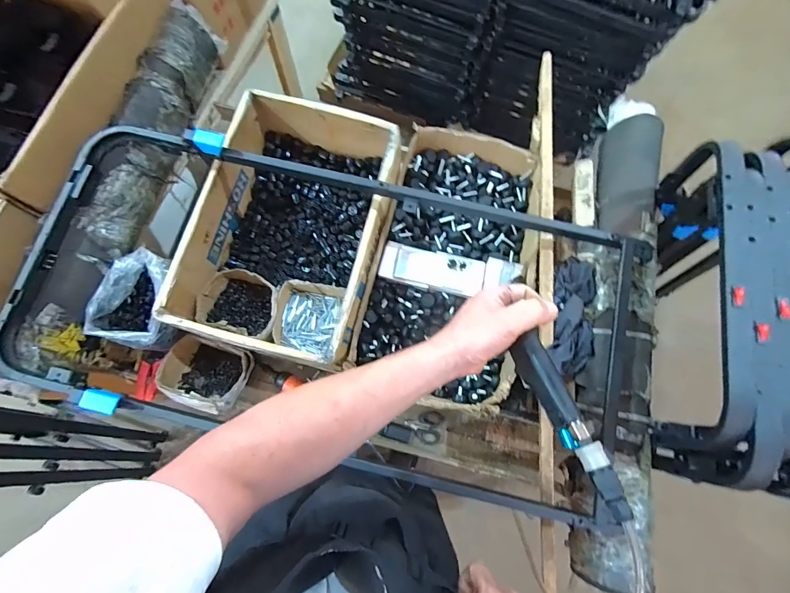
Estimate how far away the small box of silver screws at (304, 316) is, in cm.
80.1
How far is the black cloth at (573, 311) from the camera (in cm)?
68.9
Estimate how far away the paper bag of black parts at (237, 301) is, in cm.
79.7
